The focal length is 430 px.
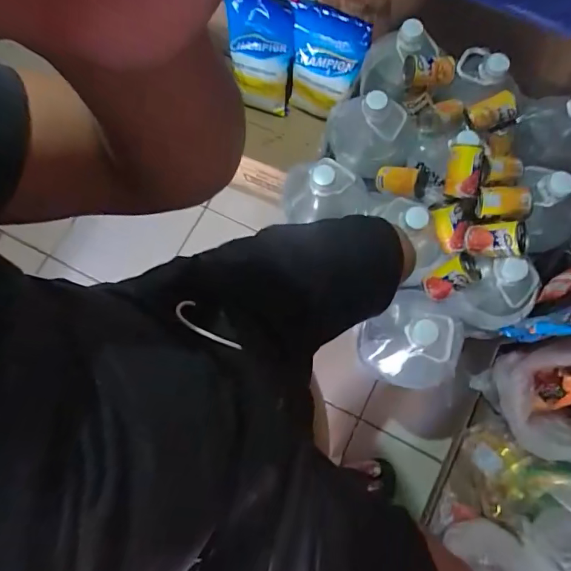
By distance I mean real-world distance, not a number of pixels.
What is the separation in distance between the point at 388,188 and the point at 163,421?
620mm

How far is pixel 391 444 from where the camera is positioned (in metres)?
1.022

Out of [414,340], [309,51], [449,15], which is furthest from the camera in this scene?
[309,51]

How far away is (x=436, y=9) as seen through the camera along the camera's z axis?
74.0cm

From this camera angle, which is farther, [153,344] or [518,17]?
[518,17]

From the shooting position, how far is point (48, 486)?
0.275 metres

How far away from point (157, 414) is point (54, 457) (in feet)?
0.259

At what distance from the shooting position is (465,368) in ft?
3.383

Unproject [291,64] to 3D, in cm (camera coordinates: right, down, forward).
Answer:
(2.2, -56.7, 104.8)

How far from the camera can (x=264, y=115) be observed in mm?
1204

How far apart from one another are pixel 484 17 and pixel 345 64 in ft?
1.204

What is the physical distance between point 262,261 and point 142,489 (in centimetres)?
29.8

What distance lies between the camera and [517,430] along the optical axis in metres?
0.631

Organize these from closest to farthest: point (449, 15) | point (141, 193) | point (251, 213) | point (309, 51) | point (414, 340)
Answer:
point (141, 193) → point (414, 340) → point (449, 15) → point (309, 51) → point (251, 213)

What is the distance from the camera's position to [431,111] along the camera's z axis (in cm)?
76.2

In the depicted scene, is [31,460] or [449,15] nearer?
[31,460]

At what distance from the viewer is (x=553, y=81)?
0.749 meters

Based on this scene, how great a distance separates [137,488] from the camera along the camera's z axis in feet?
1.064

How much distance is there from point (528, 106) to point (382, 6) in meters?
0.367

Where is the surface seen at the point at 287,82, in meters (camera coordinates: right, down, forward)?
(0.013, -0.554, 1.115)

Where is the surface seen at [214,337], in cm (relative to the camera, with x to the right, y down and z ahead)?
(-6.5, 4.8, 42.9)

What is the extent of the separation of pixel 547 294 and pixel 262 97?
90.7cm

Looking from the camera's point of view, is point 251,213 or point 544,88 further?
point 251,213
